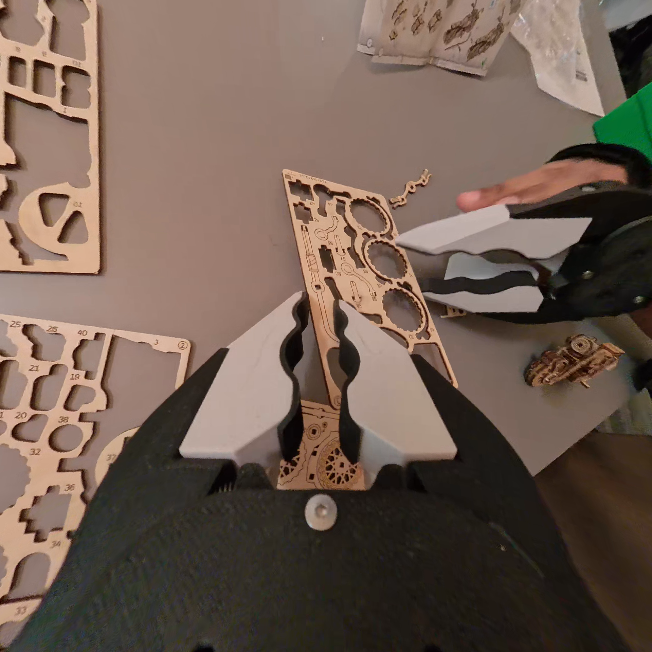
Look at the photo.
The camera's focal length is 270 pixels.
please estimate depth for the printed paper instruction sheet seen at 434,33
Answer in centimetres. Roughly 25.5 centimetres from the viewpoint.
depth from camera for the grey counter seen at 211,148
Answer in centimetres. That's 17.9 centimetres.
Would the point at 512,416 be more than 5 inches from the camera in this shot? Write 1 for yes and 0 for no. 1
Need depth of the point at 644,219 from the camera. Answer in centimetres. Somewhere near 14.1 centimetres.
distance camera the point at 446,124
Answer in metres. I'd estimate 0.282 metres.
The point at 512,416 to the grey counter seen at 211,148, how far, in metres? ~0.339 metres
